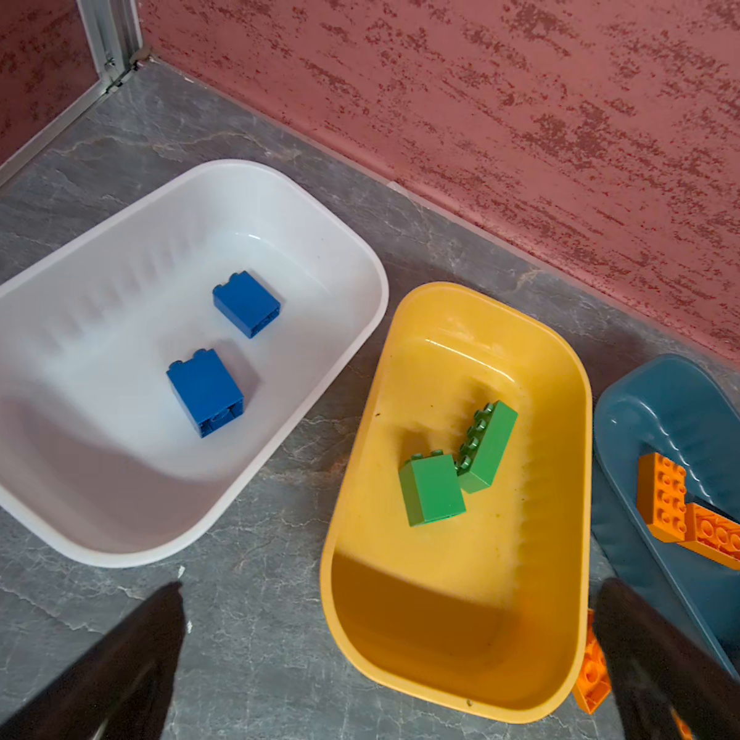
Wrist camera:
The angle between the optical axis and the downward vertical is 29°.
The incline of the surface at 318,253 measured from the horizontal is 82°.
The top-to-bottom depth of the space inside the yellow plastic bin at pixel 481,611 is 0.063 meters.
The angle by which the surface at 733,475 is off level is 86°.
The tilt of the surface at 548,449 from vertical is 6°.
